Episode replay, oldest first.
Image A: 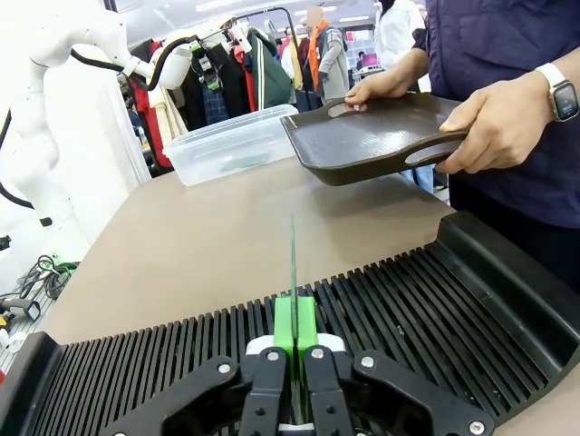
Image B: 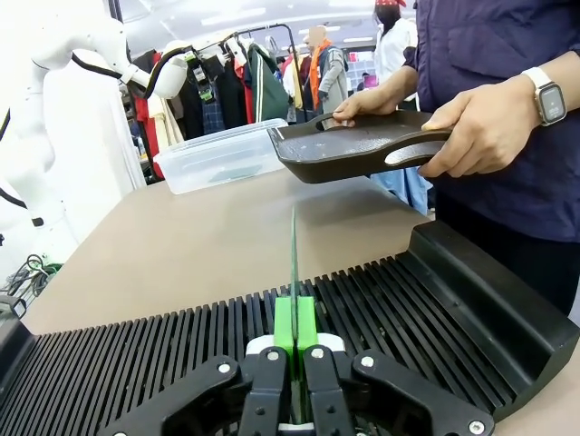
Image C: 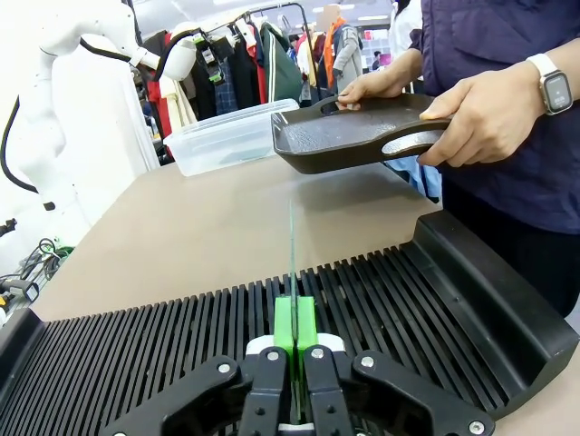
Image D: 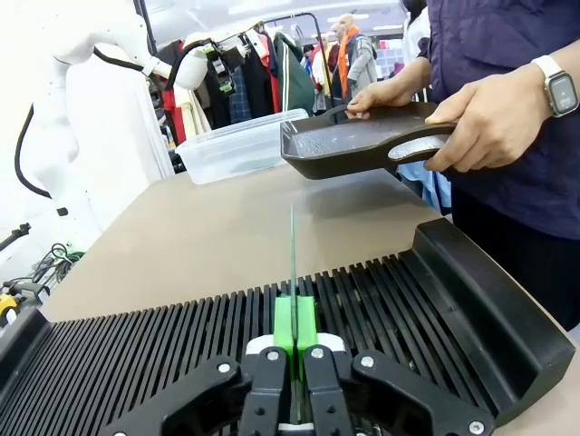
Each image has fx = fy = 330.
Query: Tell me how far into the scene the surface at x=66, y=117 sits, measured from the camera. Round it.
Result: I'd say 30in.
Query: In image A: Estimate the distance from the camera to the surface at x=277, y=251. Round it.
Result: The surface at x=277, y=251 sits about 15in away.
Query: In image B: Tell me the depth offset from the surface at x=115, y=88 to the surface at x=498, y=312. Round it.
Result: Just about -66in.
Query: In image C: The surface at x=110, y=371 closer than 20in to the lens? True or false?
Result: True
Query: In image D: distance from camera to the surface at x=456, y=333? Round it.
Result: It's roughly 8in from the lens.
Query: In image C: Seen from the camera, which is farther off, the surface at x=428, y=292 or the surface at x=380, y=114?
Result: My answer is the surface at x=380, y=114.
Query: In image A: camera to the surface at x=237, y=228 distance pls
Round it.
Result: 19in from the camera.
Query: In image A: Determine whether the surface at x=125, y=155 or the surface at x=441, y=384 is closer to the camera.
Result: It's the surface at x=441, y=384.
